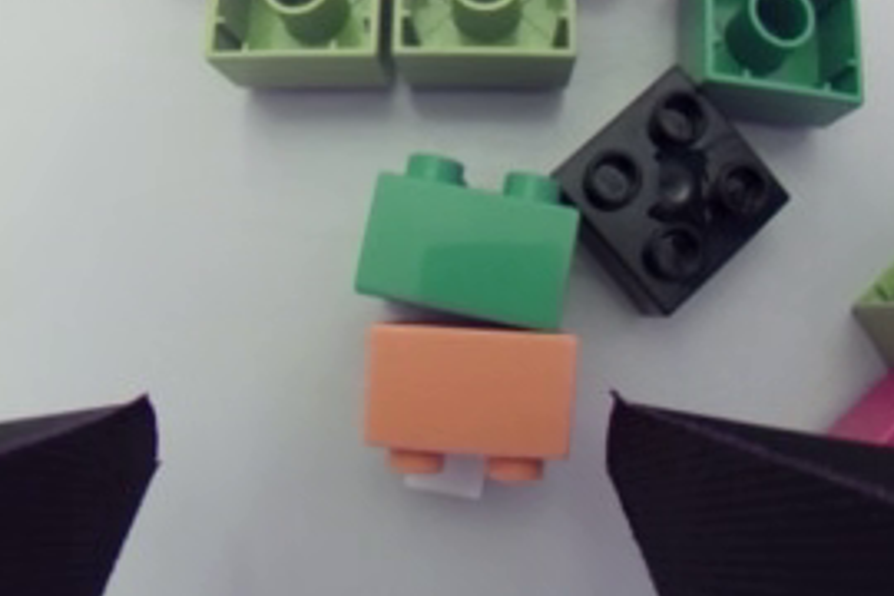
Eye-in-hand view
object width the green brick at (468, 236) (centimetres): 1.9
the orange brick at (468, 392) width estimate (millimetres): 18
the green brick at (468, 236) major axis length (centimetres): 3.2
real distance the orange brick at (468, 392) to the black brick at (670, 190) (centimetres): 4.9
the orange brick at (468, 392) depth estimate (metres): 0.109
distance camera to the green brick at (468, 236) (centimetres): 11.2
